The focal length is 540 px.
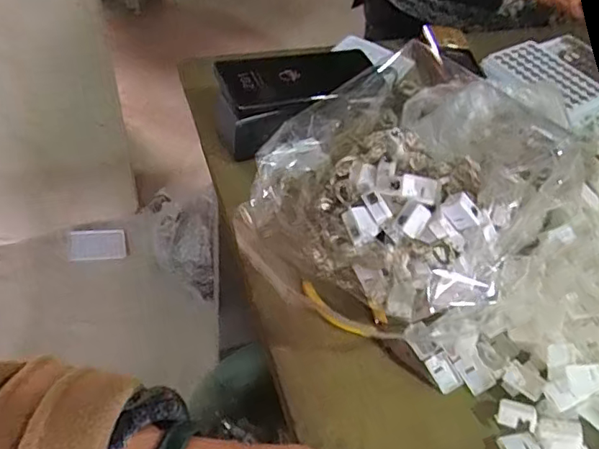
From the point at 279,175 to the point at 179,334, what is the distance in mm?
891

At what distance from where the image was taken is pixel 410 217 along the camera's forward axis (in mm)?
402

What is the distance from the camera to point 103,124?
3.615 feet

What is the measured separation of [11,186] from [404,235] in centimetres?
100.3

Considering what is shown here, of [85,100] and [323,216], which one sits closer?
[323,216]

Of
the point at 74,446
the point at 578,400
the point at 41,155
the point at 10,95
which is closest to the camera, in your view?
the point at 74,446

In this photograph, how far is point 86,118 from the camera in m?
1.07

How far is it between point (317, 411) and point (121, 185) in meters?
0.98

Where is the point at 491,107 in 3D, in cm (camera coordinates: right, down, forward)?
(17.8, -10.9, 50.3)

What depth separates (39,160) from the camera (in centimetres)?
110.7

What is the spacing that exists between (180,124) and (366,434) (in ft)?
4.42

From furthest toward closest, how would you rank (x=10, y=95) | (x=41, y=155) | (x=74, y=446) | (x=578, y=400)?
(x=41, y=155) > (x=10, y=95) > (x=578, y=400) > (x=74, y=446)

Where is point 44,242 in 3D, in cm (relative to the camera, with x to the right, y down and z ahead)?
(-60.7, 4.4, 127.7)

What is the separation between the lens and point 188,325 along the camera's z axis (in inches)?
46.95

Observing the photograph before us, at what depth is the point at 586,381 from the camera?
37.5 centimetres

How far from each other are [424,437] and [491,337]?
0.09 meters

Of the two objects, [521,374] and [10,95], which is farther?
[10,95]

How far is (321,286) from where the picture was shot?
42.6cm

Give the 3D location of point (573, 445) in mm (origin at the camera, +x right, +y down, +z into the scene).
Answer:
(184, 148, 366)

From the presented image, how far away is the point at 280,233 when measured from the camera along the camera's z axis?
410mm

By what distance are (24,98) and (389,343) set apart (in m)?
0.86

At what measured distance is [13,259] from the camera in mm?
1256

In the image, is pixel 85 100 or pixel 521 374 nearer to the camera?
pixel 521 374
